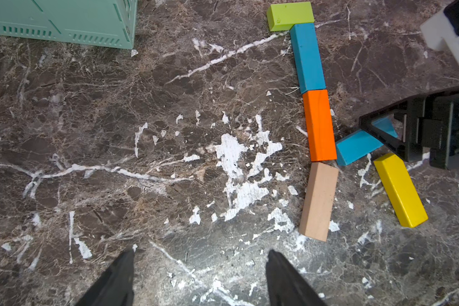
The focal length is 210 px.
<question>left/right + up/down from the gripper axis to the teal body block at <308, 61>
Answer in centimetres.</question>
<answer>Right: 14.7 centimetres; up: 5.4 centimetres</answer>
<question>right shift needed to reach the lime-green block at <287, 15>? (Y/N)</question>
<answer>Y</answer>
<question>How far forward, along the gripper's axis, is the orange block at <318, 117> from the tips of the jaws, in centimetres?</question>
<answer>Approx. 20.1 centimetres</answer>
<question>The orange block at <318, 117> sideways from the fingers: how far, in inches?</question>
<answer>Right: 6.2 inches</answer>
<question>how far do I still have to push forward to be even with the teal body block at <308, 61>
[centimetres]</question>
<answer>Approx. 23.9 centimetres</answer>
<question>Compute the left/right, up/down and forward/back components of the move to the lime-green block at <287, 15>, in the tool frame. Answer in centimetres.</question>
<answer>Right: 12.0 centimetres; up: 10.8 centimetres; forward: 27.1 centimetres</answer>
